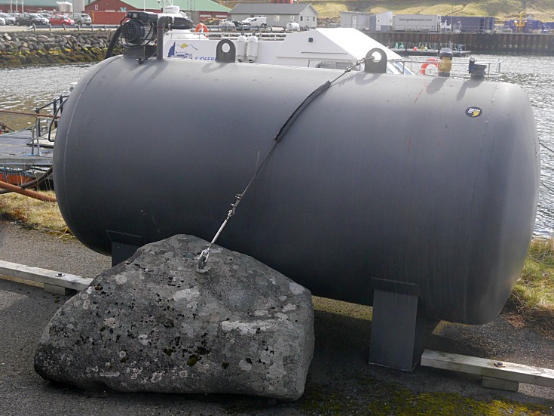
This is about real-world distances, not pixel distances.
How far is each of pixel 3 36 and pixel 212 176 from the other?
174 ft

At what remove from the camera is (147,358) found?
3.83m

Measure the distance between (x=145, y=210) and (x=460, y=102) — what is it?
2.08 m

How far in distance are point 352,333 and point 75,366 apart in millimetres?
1919

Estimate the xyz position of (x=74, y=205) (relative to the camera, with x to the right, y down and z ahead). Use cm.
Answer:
(-140, -2, 493)

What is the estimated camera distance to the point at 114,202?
474cm

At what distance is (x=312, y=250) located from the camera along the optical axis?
14.0ft

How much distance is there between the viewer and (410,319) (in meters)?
4.20

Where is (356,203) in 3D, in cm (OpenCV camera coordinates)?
(45, -3, 406)

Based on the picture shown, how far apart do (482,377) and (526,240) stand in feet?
2.80

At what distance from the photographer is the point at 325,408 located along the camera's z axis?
12.6ft

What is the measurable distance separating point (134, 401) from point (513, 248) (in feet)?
7.39

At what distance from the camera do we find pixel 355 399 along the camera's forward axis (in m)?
3.96

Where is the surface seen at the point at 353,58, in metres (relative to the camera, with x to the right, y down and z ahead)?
(2.27, -4.46, 21.22)

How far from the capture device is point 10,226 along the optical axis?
739 cm

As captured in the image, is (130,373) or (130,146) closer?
(130,373)

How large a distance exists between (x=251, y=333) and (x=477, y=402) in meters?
1.36

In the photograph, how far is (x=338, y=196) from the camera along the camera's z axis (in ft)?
13.4

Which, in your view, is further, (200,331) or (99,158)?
(99,158)

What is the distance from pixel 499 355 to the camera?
462 cm

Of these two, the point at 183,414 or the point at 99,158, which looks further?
the point at 99,158
